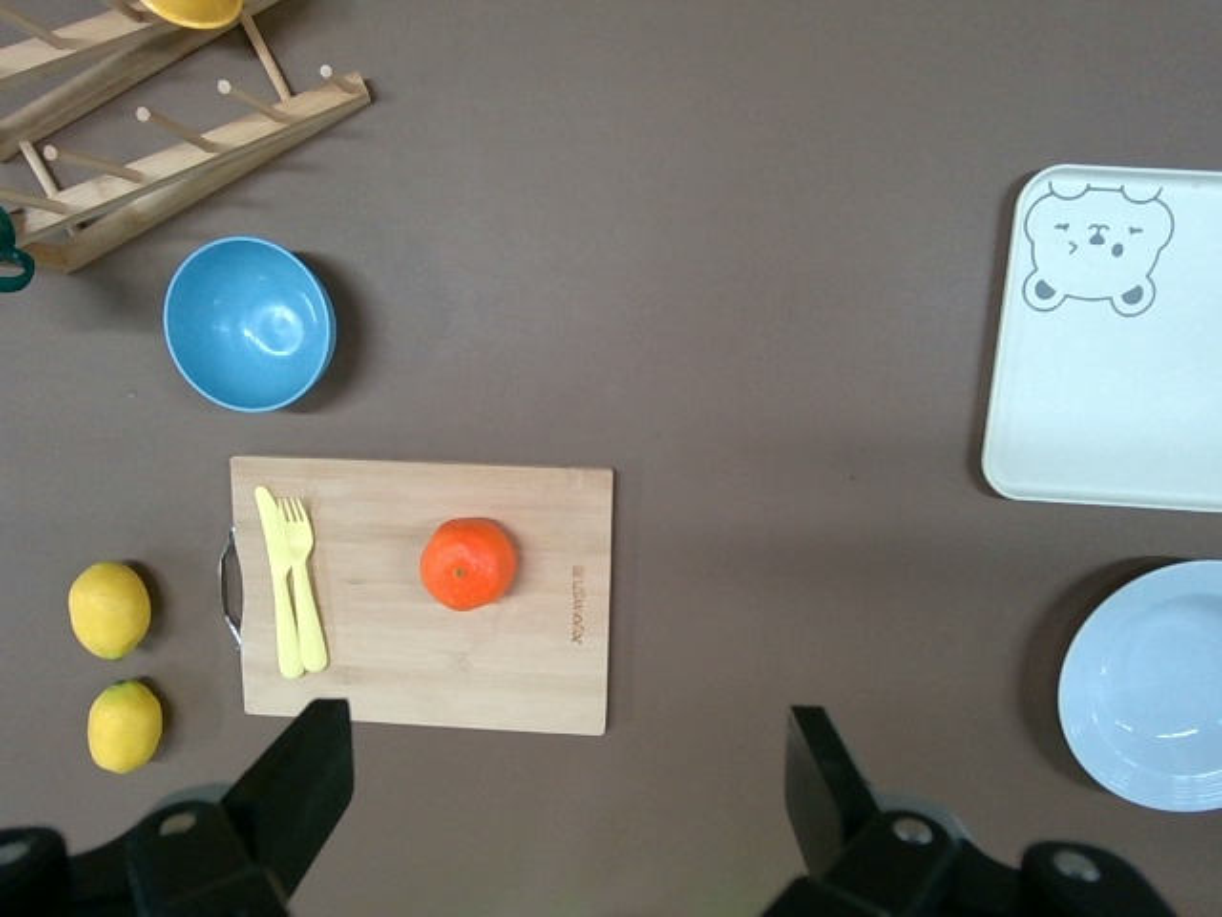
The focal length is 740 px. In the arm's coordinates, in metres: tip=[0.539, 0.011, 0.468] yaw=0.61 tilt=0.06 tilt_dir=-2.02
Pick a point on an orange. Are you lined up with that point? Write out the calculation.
Orange: pixel (468, 564)
Spot straight below the gripper: (632, 476)
Offset right in the image ≈ -0.126 m
Offset up in the image ≈ -0.058 m
Image right, in the arm's axes = (cos(yaw), sin(yaw)) = (cos(0.61), sin(0.61)) = (0.820, 0.573)
Image up, in the arm's axes = (-sin(yaw), cos(yaw)) = (-0.573, 0.820)
Move = offset right * image right + offset up * image up = -0.126 * (0.820, 0.573) + (-0.058) * (-0.573, 0.820) = (-0.070, -0.120) m
Target = tip + move = (0.539, 0.011) + (-0.070, -0.120) = (0.469, -0.109) m
Distance to move = sqrt((-0.070)^2 + (-0.120)^2) = 0.139 m
Lined up (within 0.02 m)? 0.139 >= 0.02, so no
